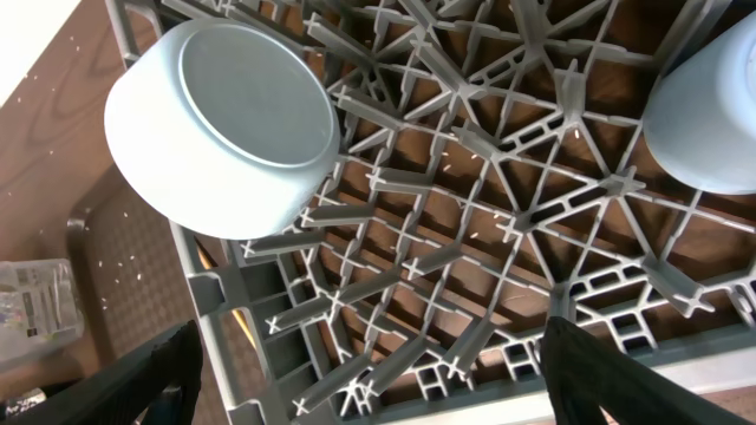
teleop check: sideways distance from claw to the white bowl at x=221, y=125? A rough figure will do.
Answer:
left by 6 cm
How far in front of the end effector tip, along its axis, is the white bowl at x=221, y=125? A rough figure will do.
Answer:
9 cm
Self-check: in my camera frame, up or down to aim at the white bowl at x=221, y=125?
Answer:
up
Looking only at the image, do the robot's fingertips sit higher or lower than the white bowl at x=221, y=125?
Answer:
lower
